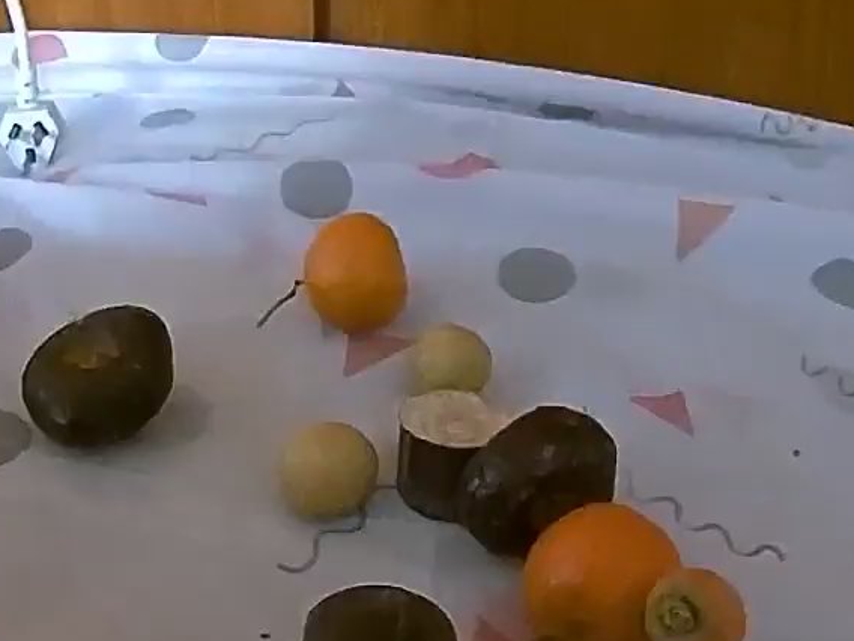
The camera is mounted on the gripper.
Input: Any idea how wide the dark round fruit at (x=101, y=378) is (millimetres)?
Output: 47 mm.
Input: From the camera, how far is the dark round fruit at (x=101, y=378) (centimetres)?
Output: 25.8 cm.
